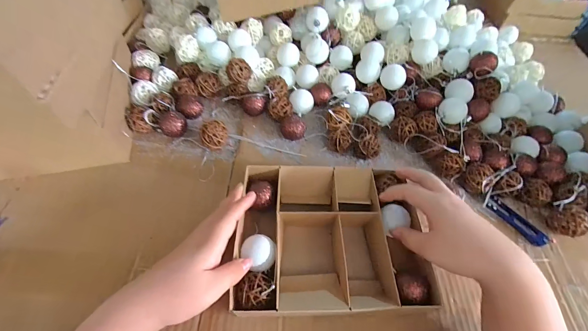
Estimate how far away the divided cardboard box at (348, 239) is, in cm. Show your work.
Endpoints: (229, 291), (440, 292)
Physical size ≈ 24.5 cm
Size in pixels = √((440 - 229)² + (292 - 291)²) = 211 px
Focal length ≈ 290 px
Depth = focal length · physical size / size in pixels = 290 · 24.5 / 211 = 33.7 cm
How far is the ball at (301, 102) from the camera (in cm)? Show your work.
Endpoints: (300, 88), (300, 116)
Physical size ≈ 4.4 cm
Size in pixels = 116 - 88 = 28 px
Depth = focal length · physical size / size in pixels = 290 · 4.4 / 28 = 45.6 cm
